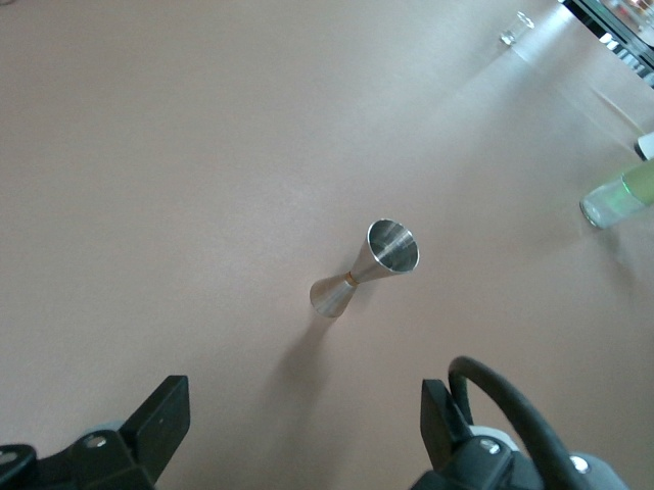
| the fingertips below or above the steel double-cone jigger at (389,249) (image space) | Below |
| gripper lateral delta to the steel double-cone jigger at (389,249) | Right 6.0 cm |
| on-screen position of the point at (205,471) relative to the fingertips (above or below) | Below |
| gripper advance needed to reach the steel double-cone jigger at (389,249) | 17.1 cm |
